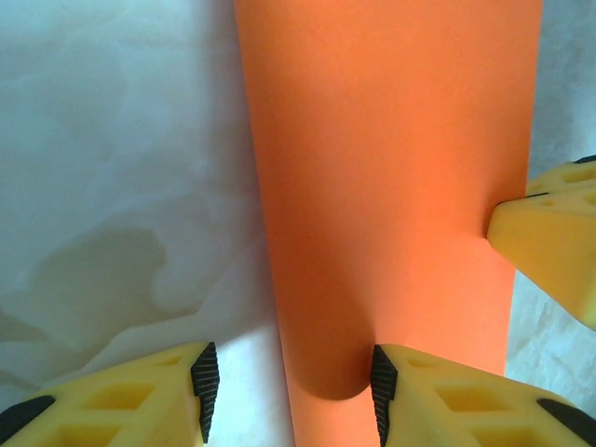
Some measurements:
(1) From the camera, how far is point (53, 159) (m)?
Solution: 0.067
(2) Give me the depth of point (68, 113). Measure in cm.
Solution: 6.7
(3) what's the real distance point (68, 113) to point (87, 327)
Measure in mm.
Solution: 43
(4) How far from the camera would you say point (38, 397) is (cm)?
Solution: 6.3
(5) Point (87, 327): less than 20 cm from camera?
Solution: yes
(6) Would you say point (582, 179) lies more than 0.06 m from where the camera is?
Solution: yes
